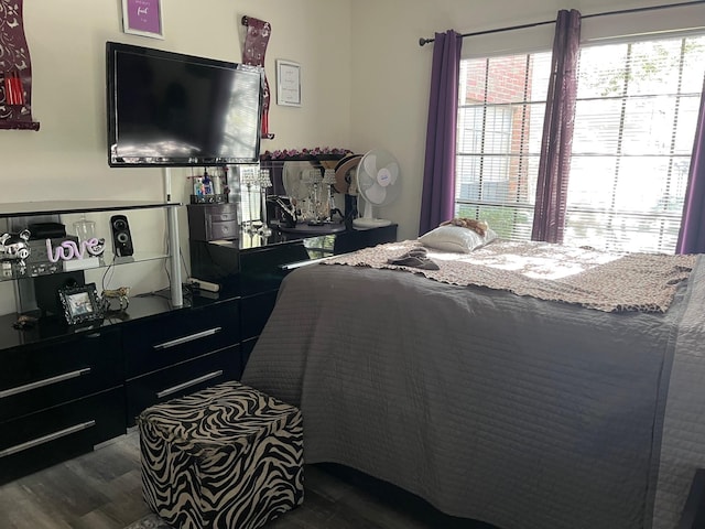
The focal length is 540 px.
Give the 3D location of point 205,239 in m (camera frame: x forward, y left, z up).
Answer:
(3.28, 0.89, 0.15)

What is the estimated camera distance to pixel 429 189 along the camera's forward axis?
4078 millimetres

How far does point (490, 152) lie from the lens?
400 centimetres

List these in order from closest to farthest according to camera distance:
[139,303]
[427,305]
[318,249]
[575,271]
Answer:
1. [427,305]
2. [575,271]
3. [139,303]
4. [318,249]

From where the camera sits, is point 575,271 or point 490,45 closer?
point 575,271

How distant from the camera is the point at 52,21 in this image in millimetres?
2639

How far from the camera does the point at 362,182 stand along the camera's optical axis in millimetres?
3924

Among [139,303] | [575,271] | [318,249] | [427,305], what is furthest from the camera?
[318,249]

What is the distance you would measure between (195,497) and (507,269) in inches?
60.8

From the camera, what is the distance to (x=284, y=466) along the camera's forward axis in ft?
6.59

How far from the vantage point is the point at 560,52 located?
135 inches

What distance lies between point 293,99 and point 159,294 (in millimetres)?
1784

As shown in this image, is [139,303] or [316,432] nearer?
[316,432]

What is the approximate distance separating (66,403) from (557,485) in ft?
6.62

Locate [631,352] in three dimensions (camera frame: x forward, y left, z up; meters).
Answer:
(1.53, -0.79, -0.25)

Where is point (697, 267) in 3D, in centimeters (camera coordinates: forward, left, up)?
(236, -150, -1)

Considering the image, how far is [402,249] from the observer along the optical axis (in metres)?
2.82

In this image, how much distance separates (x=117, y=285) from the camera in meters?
3.07

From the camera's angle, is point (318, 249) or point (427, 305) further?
point (318, 249)

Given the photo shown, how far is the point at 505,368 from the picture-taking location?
172cm

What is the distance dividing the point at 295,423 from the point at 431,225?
7.78 feet

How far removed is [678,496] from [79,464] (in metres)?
2.31

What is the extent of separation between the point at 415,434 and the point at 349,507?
0.46 m
